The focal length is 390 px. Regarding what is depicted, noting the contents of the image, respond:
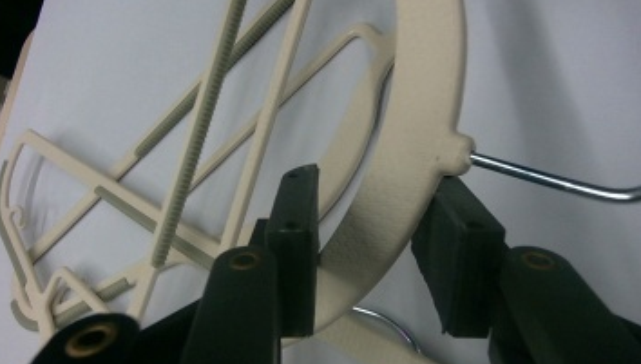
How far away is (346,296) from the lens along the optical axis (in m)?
0.090

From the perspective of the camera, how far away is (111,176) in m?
0.262

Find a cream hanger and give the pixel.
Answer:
(422,116)

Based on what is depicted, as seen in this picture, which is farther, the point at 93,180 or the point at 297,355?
the point at 93,180

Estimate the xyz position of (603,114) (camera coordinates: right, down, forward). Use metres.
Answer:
(0.091, -0.021, 0.121)

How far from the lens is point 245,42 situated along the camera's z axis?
22.7cm

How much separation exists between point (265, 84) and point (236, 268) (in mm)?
158

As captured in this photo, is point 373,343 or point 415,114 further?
point 373,343

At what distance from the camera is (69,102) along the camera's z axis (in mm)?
334

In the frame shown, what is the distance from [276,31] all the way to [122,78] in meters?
0.147

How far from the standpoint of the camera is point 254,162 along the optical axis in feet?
0.630

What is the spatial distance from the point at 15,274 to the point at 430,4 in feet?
1.048

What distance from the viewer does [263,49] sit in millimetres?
222

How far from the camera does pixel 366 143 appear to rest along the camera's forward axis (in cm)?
16.4

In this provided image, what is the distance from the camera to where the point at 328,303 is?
0.297ft

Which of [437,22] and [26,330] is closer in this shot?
[437,22]

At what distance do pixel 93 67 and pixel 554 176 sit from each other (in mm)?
352

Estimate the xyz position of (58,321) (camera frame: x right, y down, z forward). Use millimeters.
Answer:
(-154, 82, 238)
